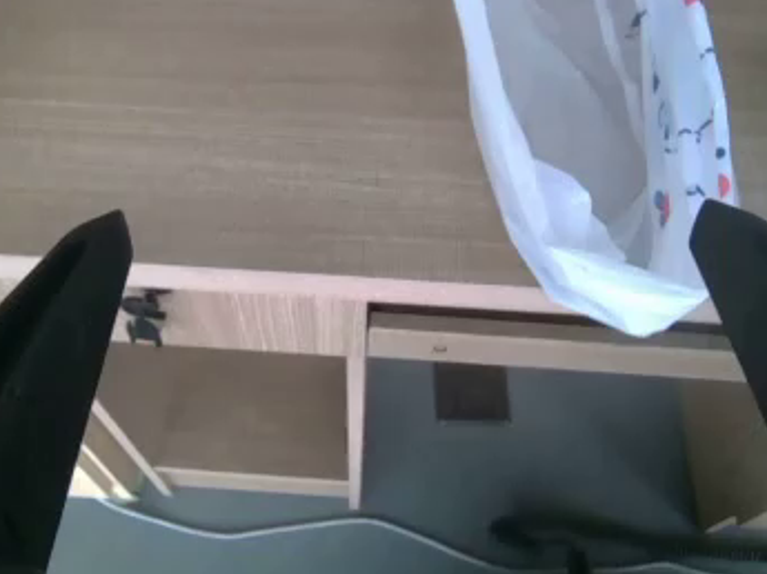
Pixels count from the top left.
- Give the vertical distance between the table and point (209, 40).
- 0 millimeters
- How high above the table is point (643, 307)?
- 45 millimeters
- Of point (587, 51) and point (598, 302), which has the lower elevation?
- point (587, 51)
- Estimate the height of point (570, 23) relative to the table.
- 24 millimeters
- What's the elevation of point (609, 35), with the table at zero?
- 22 millimeters
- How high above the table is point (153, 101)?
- 0 millimeters
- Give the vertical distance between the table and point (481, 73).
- 81 millimeters
